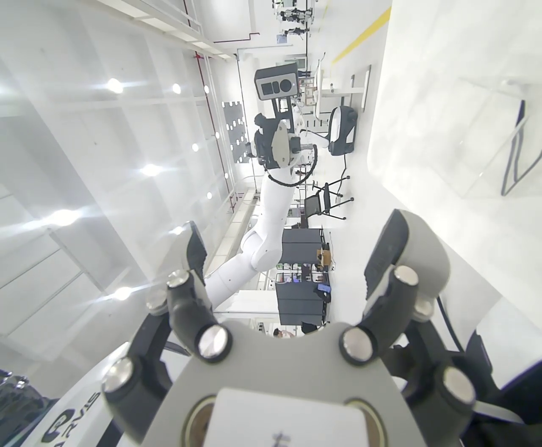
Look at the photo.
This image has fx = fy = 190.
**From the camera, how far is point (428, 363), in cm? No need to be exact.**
6 cm or so.

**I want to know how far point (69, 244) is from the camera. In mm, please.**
About 3420 mm.

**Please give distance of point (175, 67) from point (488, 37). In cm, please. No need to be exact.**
Straight line: 676 cm.

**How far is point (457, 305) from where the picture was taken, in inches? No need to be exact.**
It's about 40 in away.

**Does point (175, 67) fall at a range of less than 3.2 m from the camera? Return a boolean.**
False

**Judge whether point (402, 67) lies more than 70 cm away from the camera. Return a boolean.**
False

